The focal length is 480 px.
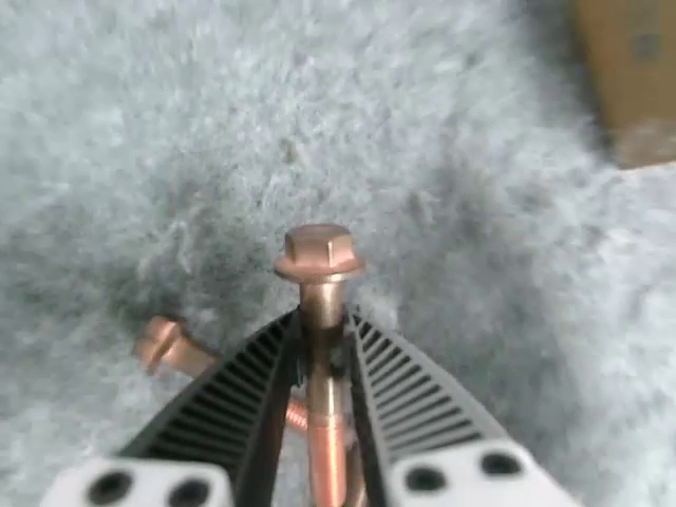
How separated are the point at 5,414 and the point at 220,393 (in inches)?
3.97

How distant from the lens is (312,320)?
0.119 metres

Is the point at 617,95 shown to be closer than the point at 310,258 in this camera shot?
No

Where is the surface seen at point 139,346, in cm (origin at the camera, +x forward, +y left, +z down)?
(15.6, 6.4, 3.0)

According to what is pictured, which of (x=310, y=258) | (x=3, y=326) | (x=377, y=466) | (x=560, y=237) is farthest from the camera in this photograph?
(x=560, y=237)

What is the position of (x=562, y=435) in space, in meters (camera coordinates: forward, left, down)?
(0.173, -0.081, 0.066)

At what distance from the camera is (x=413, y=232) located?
0.169 m

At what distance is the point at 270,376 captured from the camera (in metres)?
0.103

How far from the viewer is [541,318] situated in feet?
0.567

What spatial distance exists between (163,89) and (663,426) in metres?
0.217

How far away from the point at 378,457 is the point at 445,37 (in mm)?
147

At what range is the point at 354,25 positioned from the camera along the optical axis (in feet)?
0.548

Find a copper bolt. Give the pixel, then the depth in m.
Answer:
(319, 259), 0.114 m

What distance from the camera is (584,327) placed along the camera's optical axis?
0.573ft

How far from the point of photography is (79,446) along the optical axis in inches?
6.10

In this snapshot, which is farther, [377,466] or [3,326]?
[3,326]

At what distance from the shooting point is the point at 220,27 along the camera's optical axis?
0.162m

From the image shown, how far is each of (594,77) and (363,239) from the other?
0.104 m
